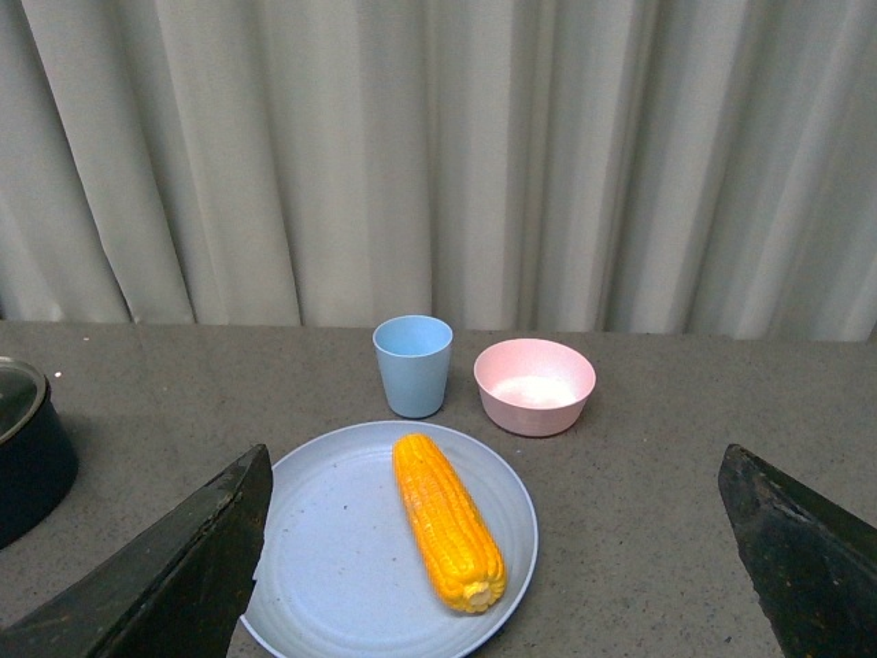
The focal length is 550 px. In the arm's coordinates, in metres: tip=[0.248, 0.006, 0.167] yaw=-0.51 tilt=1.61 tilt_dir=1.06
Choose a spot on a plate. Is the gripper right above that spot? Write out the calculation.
Plate: pixel (343, 586)
Spot straight below the gripper: below the image
Offset right in the image ≈ -0.083 m
Offset up in the image ≈ 0.181 m
Image right, in the arm's axes = (cos(yaw), sin(yaw)) = (cos(-0.51), sin(-0.51)) = (0.873, -0.488)
Image up, in the arm's axes = (-sin(yaw), cos(yaw)) = (0.488, 0.873)
Move = offset right × image right + offset up × image up = -0.083 × (0.873, -0.488) + 0.181 × (0.488, 0.873) = (0.016, 0.199) m
New position = tip + move = (0.248, 0.006) + (0.016, 0.199) = (0.264, 0.205) m
Distance to move = √(0.016² + 0.199²) = 0.200 m
Lined up (within 0.02 m)? 0.200 ≥ 0.02, so no
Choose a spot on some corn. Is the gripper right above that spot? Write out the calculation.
Corn: pixel (461, 554)
Spot straight below the gripper: below the image
Offset right in the image ≈ 0.001 m
Offset up in the image ≈ 0.171 m
Image right, in the arm's axes = (cos(yaw), sin(yaw)) = (cos(-0.51), sin(-0.51)) = (0.873, -0.488)
Image up, in the arm's axes = (-sin(yaw), cos(yaw)) = (0.488, 0.873)
Move = offset right × image right + offset up × image up = 0.001 × (0.873, -0.488) + 0.171 × (0.488, 0.873) = (0.084, 0.149) m
New position = tip + move = (0.248, 0.006) + (0.084, 0.149) = (0.332, 0.155) m
Distance to move = √(0.084² + 0.149²) = 0.171 m
Lined up (within 0.02 m)? 0.171 ≥ 0.02, so no
